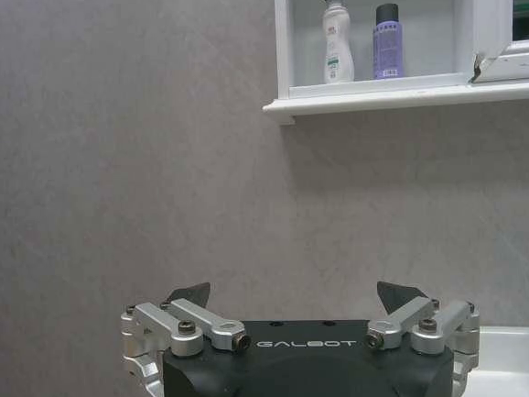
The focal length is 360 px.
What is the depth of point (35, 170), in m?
0.790
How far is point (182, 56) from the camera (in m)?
0.700
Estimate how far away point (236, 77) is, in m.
0.681
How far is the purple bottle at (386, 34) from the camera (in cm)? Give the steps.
True size ≈ 11.5 cm
Edge pixels: (386, 4), (388, 77)
Size in pixels = √((388 − 386)² + (77 − 4)²) = 73 px
Depth = focal length × true size ÷ size in pixels = 360 × 11.5 ÷ 73 = 56.7 cm
